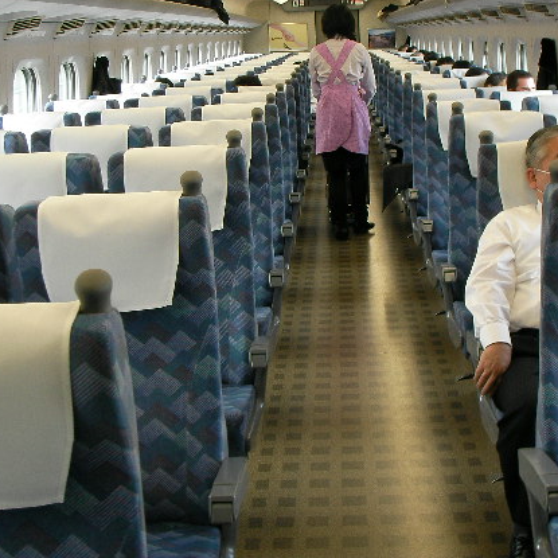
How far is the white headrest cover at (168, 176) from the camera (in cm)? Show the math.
Edges: (124, 187), (227, 187)
Real span ~ 32.3 cm
Apparent span = 227 - 124 = 103 px
Focal length ~ 1140 px
Depth = focal length * real span / apparent span = 1140 * 32.3 / 103 = 357.5 cm
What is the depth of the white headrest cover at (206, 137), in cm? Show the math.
Edges: (170, 141), (251, 141)
Real span ~ 32.8 cm
Apparent span = 251 - 170 = 81 px
Depth = focal length * real span / apparent span = 1140 * 32.8 / 81 = 461.6 cm
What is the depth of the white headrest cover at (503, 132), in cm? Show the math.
Edges: (464, 125), (543, 125)
Real span ~ 31.6 cm
Apparent span = 543 - 464 = 79 px
Depth = focal length * real span / apparent span = 1140 * 31.6 / 79 = 456.0 cm
